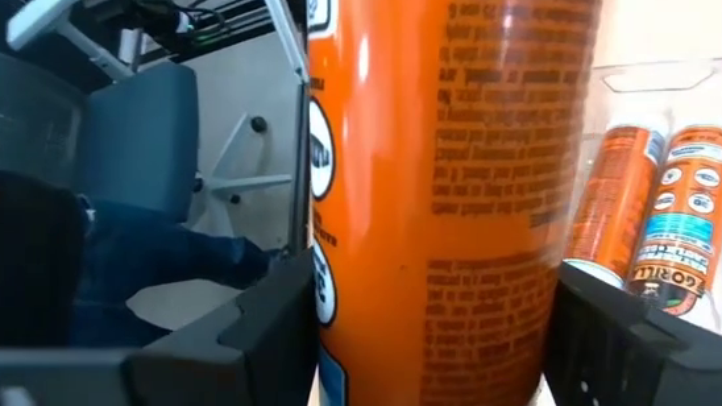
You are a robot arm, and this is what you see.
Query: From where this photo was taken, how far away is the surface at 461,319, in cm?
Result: I'd say 6.8 cm.
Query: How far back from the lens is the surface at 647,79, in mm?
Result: Maybe 405 mm.
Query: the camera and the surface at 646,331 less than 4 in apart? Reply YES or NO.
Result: YES
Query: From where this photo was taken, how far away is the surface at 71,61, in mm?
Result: 1385 mm.
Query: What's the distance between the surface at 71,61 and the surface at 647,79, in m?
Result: Straight line: 1.574 m.
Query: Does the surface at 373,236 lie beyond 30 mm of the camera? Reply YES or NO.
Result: YES
